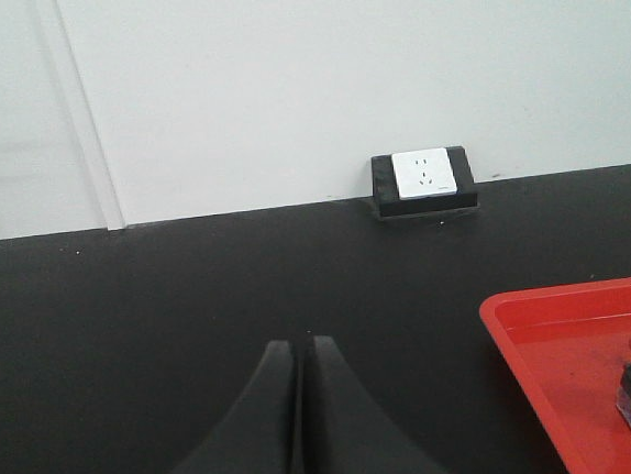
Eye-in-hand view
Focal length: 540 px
Operator: Which side edge of the image, right or left, would the tray at <561, 335> reach if pushed sideways along the longest route out?
Robot: Left
Operator: Pushing the socket at <421, 171> leftward: does that bring it nearer the image centre?
Robot: Yes
